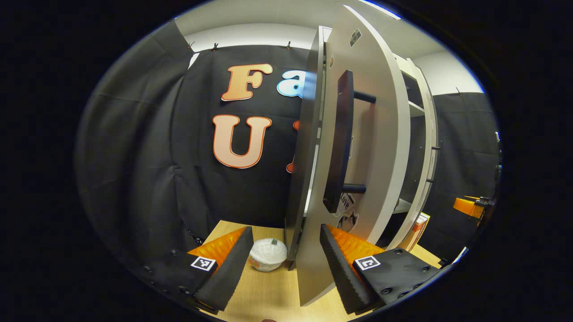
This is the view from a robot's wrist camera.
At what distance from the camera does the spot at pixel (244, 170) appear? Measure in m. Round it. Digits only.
0.73
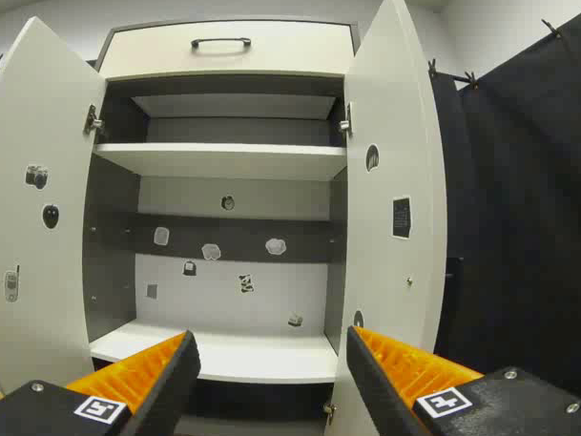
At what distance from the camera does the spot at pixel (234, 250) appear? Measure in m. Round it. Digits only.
0.76
